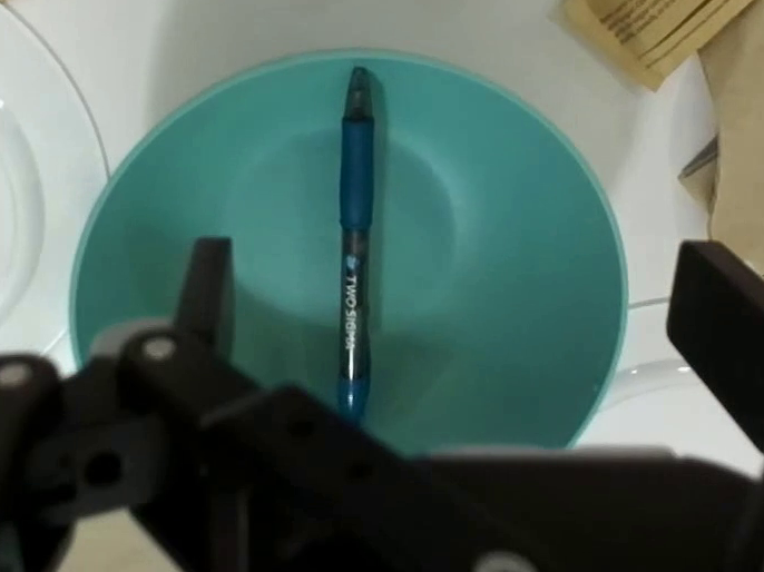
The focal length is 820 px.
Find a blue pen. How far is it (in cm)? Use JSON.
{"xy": [356, 155], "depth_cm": 27.7}
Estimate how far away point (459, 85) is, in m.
0.242
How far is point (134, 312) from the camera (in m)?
0.274
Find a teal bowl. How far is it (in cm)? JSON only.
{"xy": [495, 244], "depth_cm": 30.1}
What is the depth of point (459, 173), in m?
0.297
